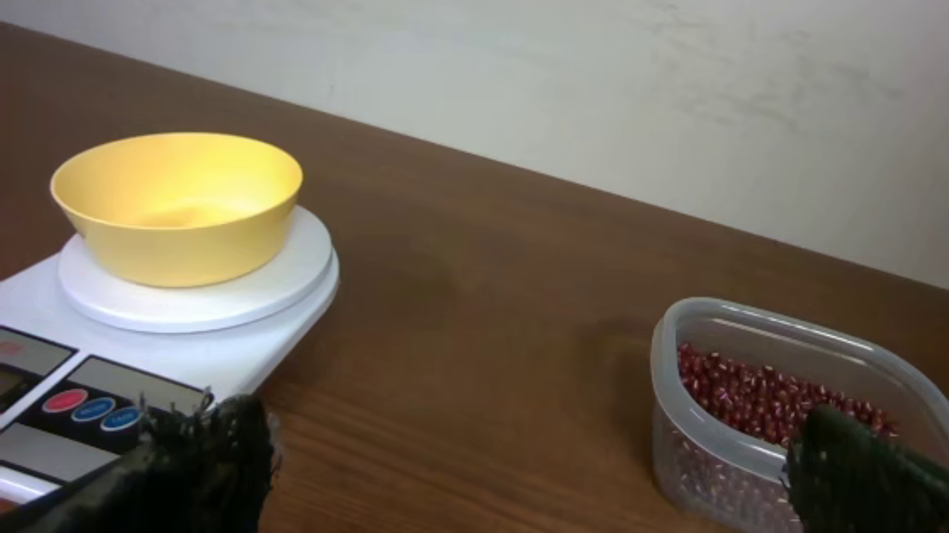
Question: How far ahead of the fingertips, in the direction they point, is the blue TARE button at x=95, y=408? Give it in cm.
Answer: I'd say 11.7 cm.

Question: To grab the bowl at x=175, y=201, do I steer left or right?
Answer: That's left.

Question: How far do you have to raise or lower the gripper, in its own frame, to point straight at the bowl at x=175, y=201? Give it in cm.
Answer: Move the gripper 5.9 cm down.

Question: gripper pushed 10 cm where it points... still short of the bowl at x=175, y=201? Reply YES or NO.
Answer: YES.

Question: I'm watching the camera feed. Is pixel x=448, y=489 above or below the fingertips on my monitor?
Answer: In the image, pixel x=448, y=489 is below the fingertips.

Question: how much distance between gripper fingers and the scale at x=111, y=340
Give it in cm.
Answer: 28.0 cm in a straight line.

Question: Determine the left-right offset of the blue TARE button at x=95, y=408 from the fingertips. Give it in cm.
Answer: About 20.0 cm left, I think.

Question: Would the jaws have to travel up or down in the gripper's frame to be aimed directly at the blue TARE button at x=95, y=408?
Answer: You'd move down.

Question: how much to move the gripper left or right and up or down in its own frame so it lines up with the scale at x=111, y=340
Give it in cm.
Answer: You'd move 21.6 cm left and 9.4 cm down.

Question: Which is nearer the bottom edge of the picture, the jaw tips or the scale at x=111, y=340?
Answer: The jaw tips are closer to the bottom edge than the scale at x=111, y=340.

